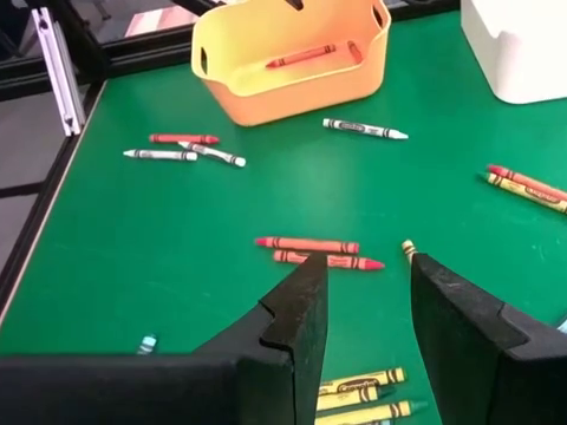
distance left right from fingers to the white bin at pixel 556,47? A rough figure will do. -> Right 18 cm
Up or down, going by the wrist camera, to point the end effector at the white bin at pixel 556,47? -> Up
How far ahead along the tool axis is the white bin at pixel 556,47 from the TCP? A rough figure will do. -> Approx. 27 cm
